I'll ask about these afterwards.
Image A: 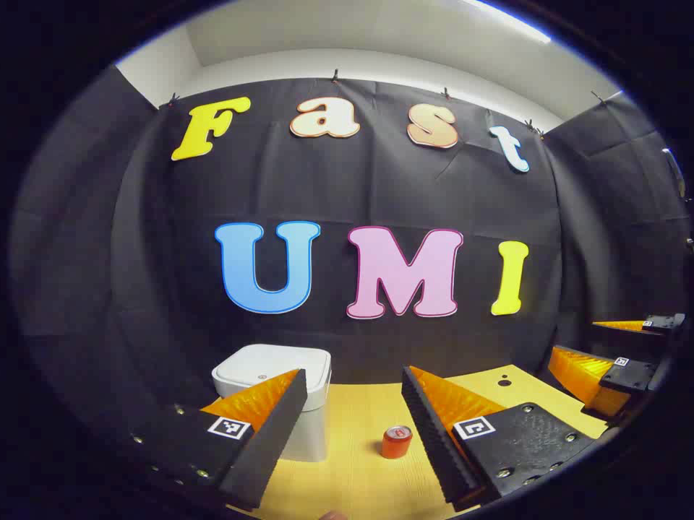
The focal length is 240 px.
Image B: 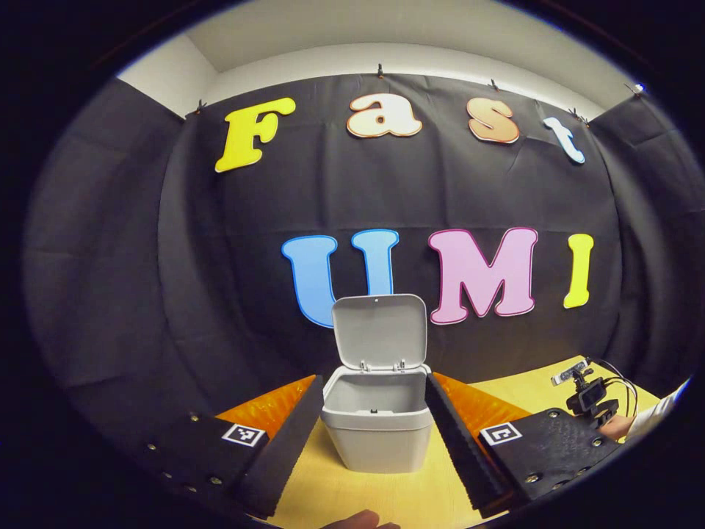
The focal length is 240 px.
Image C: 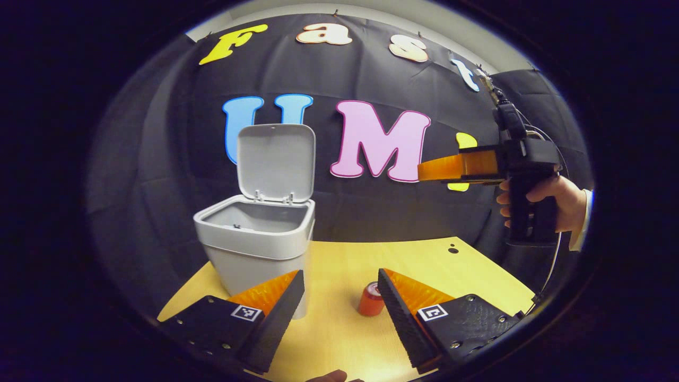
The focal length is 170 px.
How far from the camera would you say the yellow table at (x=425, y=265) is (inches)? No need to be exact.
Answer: 22
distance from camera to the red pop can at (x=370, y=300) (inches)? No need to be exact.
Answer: 12
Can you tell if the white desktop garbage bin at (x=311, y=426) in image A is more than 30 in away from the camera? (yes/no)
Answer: no
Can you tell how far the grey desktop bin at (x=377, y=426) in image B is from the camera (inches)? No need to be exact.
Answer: 12
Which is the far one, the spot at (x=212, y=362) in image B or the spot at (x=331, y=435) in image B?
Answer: spot at (x=212, y=362) in image B
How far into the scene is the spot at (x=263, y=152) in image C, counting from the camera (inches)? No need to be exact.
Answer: 14
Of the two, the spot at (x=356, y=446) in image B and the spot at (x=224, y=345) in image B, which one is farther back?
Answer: spot at (x=224, y=345) in image B
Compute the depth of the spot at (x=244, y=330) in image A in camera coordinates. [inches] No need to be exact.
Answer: 27
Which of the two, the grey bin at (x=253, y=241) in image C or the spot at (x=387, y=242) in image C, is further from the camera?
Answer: spot at (x=387, y=242) in image C
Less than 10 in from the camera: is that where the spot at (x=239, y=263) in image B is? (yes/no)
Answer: no
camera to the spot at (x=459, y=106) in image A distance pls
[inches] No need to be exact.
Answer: 27
